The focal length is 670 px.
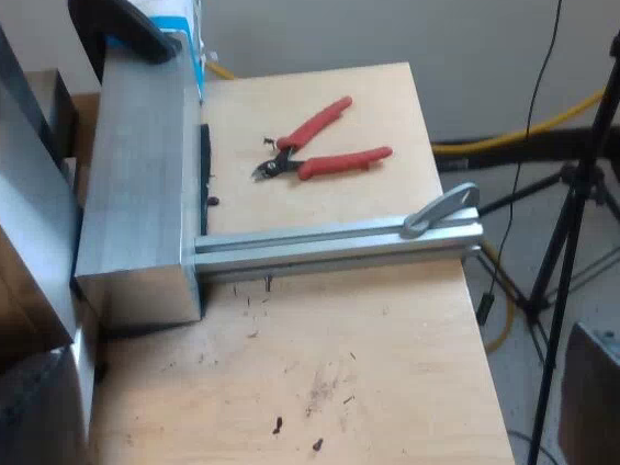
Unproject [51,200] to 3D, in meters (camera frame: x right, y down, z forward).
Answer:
(-0.185, -0.023, 0.483)

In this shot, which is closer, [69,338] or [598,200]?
[69,338]

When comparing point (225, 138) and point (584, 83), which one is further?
point (584, 83)

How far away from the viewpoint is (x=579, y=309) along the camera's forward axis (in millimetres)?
1377

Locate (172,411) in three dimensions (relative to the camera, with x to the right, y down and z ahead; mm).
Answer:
(-102, 134, 502)

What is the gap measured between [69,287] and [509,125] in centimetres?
120.5

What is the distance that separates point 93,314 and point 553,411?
952 millimetres

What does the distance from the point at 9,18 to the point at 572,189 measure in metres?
0.983

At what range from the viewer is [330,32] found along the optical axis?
49.87 inches

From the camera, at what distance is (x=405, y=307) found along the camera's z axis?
543 millimetres

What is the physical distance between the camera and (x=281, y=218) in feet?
1.999

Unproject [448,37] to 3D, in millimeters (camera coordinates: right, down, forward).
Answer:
(264, -373, 1293)

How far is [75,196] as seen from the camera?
544 mm

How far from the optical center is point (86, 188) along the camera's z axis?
1.896 ft

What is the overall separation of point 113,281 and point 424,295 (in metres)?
0.245

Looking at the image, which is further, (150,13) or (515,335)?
(515,335)

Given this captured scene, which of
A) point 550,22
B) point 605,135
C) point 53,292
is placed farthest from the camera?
point 550,22

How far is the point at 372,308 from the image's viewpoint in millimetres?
544

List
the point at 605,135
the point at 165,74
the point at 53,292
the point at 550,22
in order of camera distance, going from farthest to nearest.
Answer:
the point at 550,22, the point at 605,135, the point at 165,74, the point at 53,292

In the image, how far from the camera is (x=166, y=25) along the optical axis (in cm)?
67.7

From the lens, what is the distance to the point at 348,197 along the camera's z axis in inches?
24.37

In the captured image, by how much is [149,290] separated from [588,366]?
0.438 meters

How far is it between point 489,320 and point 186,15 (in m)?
0.907
